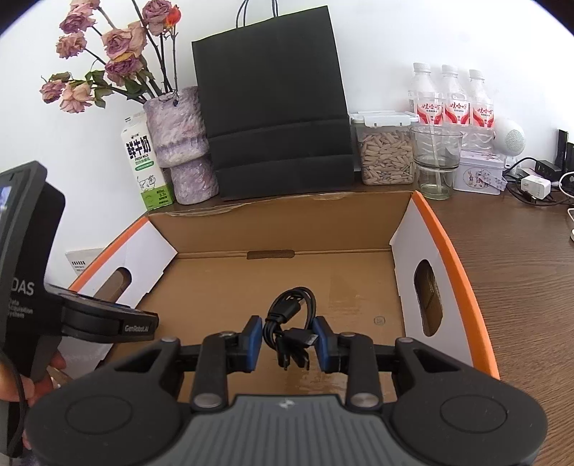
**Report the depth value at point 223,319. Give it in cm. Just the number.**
24.4

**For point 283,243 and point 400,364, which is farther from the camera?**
point 283,243

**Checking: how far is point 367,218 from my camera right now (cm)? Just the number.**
26.9

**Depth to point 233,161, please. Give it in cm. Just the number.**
46.0

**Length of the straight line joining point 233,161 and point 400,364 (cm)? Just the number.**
45.7

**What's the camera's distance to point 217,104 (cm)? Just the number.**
40.4

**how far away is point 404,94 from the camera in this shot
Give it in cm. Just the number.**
41.8

